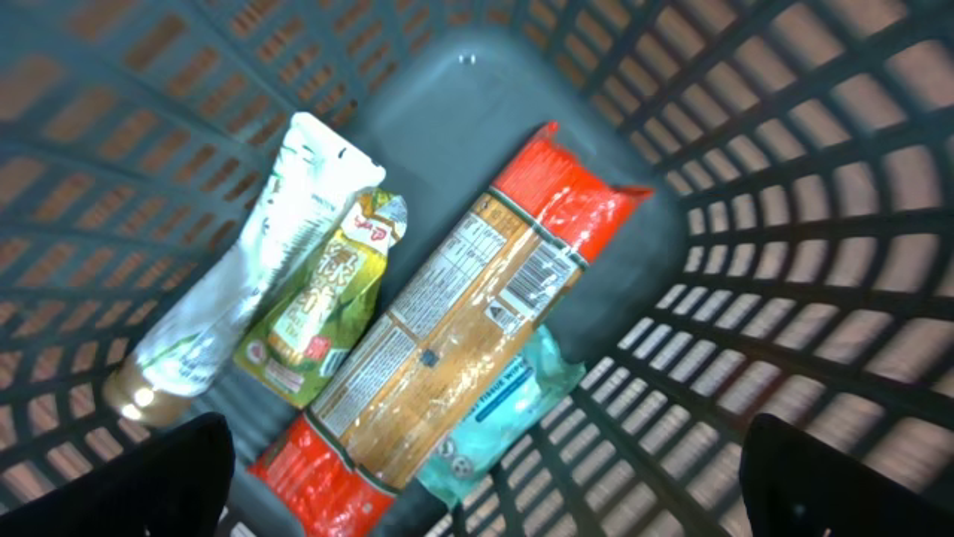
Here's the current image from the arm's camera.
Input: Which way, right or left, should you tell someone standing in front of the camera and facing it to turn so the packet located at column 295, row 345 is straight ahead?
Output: right
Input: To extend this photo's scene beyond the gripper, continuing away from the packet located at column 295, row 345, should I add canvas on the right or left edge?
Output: right
